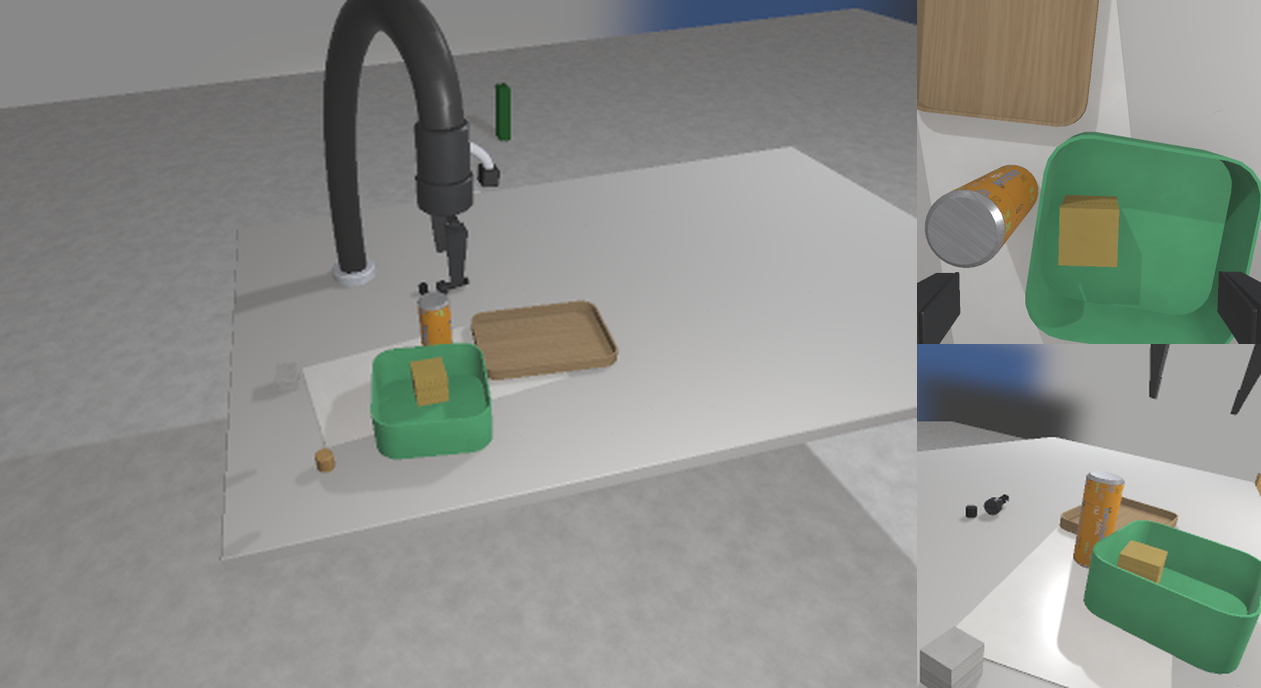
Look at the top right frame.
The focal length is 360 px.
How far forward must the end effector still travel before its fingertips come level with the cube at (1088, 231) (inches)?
7.3
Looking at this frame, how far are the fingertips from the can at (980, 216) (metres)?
0.130
